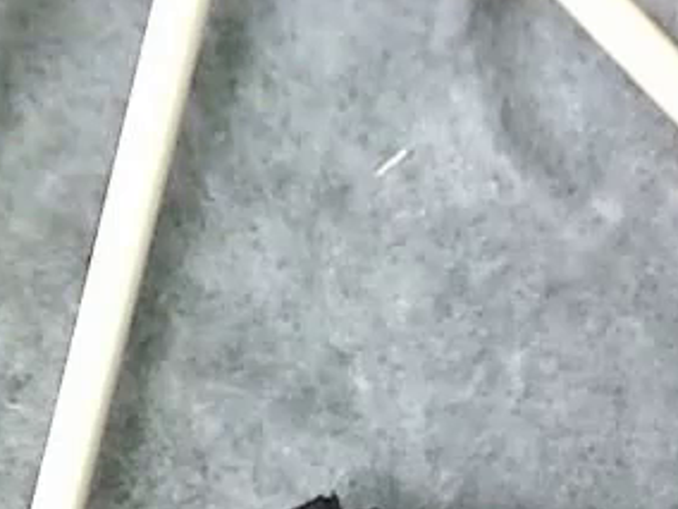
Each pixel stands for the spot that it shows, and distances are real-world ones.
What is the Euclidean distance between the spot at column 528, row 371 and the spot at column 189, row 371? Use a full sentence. Measured in 3D, the distance from the spot at column 528, row 371 to the spot at column 189, row 371 is 4.0 centimeters.
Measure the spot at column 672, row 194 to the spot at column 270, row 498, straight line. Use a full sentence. As the crow flies, the spot at column 672, row 194 to the spot at column 270, row 498 is 6.0 centimeters.
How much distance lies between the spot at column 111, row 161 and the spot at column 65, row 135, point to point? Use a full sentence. Between the spot at column 111, row 161 and the spot at column 65, row 135, the distance is 0.6 centimeters.
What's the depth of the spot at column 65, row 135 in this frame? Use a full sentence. The distance between the lens and the spot at column 65, row 135 is 12.8 centimeters.
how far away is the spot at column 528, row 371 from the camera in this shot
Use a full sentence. The image puts the spot at column 528, row 371 at a depth of 12.7 centimeters.
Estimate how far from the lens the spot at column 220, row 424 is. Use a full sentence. The distance from the camera to the spot at column 220, row 424 is 12.8 centimeters.
